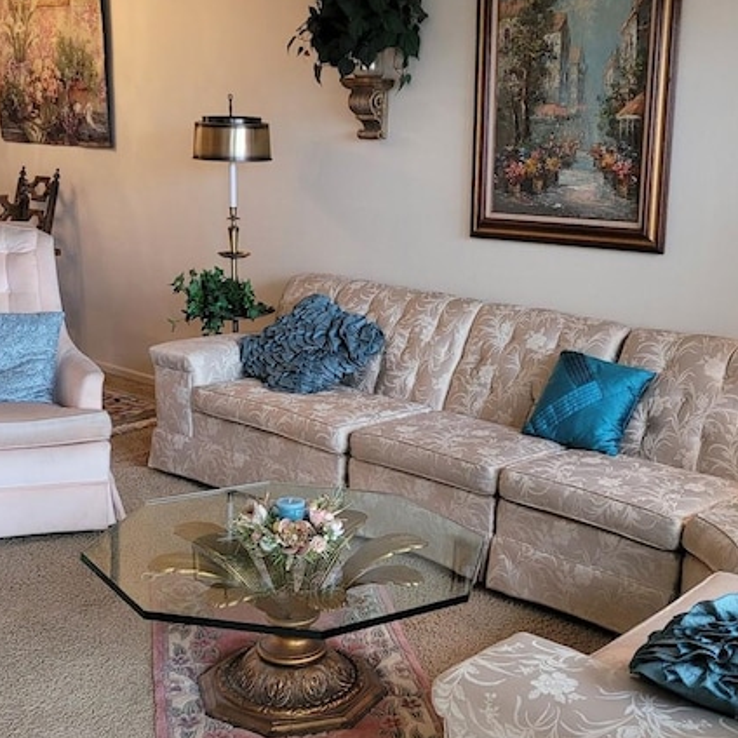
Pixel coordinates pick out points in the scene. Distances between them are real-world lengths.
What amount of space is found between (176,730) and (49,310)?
7.04 feet

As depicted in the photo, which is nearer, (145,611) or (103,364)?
(145,611)

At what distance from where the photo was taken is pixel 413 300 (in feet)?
13.9

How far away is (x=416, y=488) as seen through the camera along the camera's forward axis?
3443 mm

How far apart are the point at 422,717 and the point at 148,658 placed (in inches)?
31.7

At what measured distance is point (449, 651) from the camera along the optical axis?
115 inches

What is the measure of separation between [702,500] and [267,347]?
6.43ft

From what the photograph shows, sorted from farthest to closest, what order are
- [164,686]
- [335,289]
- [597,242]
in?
1. [335,289]
2. [597,242]
3. [164,686]

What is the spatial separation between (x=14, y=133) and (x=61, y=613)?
4091 millimetres

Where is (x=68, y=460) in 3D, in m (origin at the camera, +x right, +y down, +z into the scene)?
(-1.06, 0.32, 3.62)

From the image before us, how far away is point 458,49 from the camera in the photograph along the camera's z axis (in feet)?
13.5

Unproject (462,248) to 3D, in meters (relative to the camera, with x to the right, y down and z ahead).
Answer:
(0.39, -0.51, 4.25)

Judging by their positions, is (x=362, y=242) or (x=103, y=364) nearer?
(x=362, y=242)

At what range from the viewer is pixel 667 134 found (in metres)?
3.55

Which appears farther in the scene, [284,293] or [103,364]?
[103,364]

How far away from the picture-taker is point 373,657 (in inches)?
113

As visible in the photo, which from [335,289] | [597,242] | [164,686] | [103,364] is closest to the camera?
[164,686]

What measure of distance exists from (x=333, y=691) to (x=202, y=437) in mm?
1770

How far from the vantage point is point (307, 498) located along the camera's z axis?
2931 mm

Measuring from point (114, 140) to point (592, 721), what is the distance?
4.84 meters

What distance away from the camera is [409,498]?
3.46 m

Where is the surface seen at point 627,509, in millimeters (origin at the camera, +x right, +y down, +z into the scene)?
(738, 400, 2894)

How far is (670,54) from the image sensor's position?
3.48m
